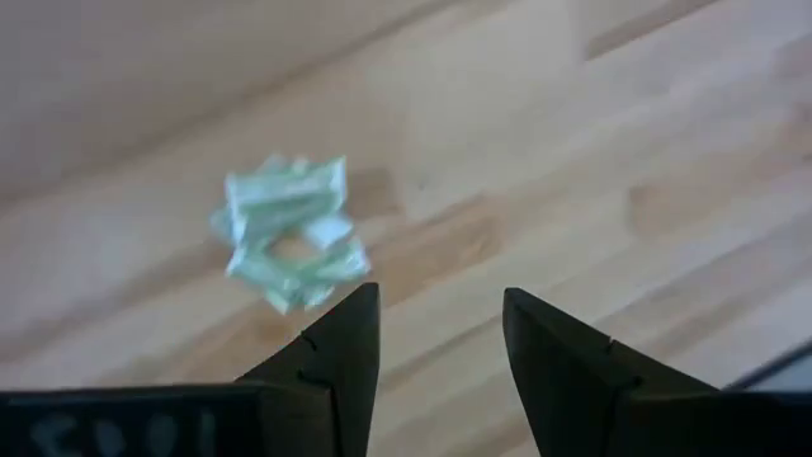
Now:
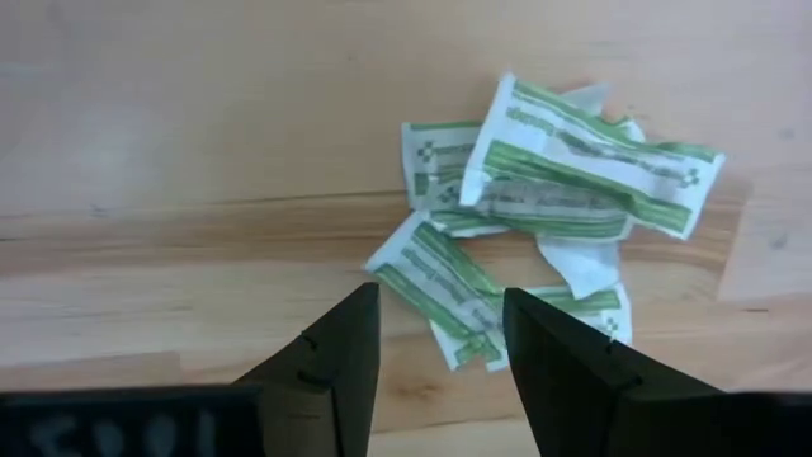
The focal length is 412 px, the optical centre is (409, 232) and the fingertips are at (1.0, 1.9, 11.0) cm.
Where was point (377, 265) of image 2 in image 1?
[230, 274]
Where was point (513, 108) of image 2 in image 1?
[240, 186]
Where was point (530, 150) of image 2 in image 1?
[259, 198]
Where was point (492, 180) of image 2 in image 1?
[248, 219]
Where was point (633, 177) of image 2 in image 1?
[308, 188]
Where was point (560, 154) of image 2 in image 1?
[271, 194]
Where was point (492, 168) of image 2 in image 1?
[245, 214]
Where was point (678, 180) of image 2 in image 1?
[327, 179]
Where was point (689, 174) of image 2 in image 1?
[329, 177]
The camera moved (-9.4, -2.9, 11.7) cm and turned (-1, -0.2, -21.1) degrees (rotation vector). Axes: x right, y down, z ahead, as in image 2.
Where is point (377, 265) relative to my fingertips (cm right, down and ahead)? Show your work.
In image 1: (230, 274)
Lens distortion: small
Without the rotation = (230, 274) rotated by (1, 0.2, 21.1) degrees = (230, 200)
Shift in x = 230 − 377 = -147 px
Pixels from centre = 230 − 409 = -179 px
Depth = (focal length × move right − pixels from centre × move ahead) ÷ shift = (412 × (-9.4) − (-179) × 11.7) ÷ (-147) = (-3872.8 − (-2094.3)) ÷ (-147) = -1778.5 ÷ (-147) = 12.1 cm
Right of the camera = (x − centre x) × depth ÷ focal length = (377 − 409) × 12.1 ÷ 412 = -0.9 cm
Down from the camera = (y − centre y) × depth ÷ focal length = (265 − 232) × 12.1 ÷ 412 = 1.0 cm
Offset = (right, down, depth) − fingertips = (-0.9, 1.0, 12.1) − (1.0, 1.9, 11.0) = (-1.9, -0.9, 1.1) cm
Between the fingers? maybe
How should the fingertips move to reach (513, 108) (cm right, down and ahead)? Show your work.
In image 1: (240, 186)
Lens distortion: small
Without the rotation = (240, 186) rotated by (1, 0.2, 21.1) degrees = (270, 121)
Shift in x = 270 − 513 = -243 px
Pixels from centre = 270 − 409 = -139 px
Depth = (focal length × move right − pixels from centre × move ahead) ÷ shift = (412 × (-9.4) − (-139) × 11.7) ÷ (-243) = (-3872.8 − (-1626.3)) ÷ (-243) = -2246.5 ÷ (-243) = 9.2 cm
Right of the camera = (x − centre x) × depth ÷ focal length = (513 − 409) × 9.2 ÷ 412 = 2.3 cm
Down from the camera = (y − centre y) × depth ÷ focal length = (108 − 232) × 9.2 ÷ 412 = -2.8 cm
Offset = (right, down, depth) − fingertips = (2.3, -2.8, 9.2) − (1.0, 1.9, 11.0) = (1.3, -4.7, -1.8) cm
Between the fingers? no
